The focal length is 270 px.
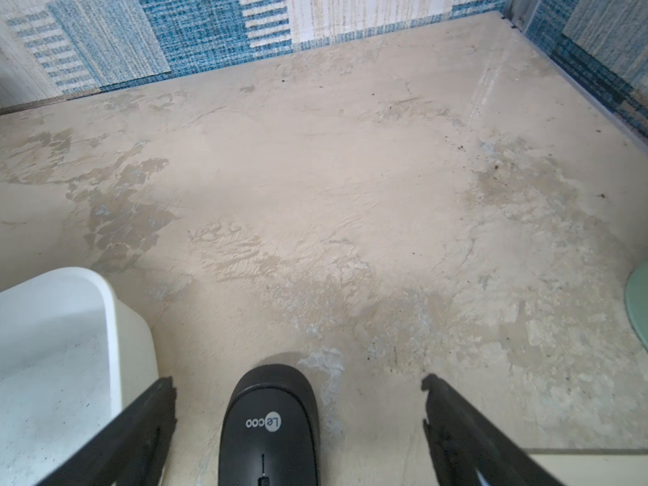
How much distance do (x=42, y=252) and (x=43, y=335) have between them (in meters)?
0.101

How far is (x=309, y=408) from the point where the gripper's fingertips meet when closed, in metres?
0.084

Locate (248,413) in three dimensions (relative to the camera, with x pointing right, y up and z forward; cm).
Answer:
(-4.6, -9.4, 15.9)

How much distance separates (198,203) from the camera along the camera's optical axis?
0.283 meters

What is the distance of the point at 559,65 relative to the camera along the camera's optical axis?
1.374ft

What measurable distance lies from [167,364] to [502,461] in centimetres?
21.8

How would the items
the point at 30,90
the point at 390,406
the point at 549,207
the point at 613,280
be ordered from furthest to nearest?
the point at 30,90 → the point at 549,207 → the point at 613,280 → the point at 390,406

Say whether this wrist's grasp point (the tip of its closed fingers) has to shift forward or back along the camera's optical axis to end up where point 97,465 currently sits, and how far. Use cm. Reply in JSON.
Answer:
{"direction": "back", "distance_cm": 3.8}

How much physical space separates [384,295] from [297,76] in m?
0.318

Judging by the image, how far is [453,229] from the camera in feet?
0.818

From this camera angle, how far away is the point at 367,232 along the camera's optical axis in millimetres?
253

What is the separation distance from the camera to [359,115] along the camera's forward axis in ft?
1.096

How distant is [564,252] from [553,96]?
19.4 centimetres

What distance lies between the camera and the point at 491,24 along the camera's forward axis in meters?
0.407

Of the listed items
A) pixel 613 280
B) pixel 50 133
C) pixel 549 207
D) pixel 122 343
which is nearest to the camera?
pixel 122 343

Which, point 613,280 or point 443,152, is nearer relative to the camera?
point 613,280

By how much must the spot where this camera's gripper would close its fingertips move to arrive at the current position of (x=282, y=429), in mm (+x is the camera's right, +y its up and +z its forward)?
(-16, -49, 60)

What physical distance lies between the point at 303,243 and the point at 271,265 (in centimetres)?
3.4

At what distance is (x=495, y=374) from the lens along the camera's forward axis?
0.634ft

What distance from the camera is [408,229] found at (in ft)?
0.827

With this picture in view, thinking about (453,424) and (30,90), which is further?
(30,90)

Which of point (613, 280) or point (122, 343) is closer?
point (122, 343)

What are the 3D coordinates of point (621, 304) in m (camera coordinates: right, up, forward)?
(0.207, -0.040, 0.212)

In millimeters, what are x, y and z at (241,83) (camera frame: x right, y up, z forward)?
(-122, 217, 388)

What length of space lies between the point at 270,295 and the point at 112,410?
121mm

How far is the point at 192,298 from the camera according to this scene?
0.753ft

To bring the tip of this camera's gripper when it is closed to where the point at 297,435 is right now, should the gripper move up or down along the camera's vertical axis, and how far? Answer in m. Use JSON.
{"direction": "down", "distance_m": 0.052}
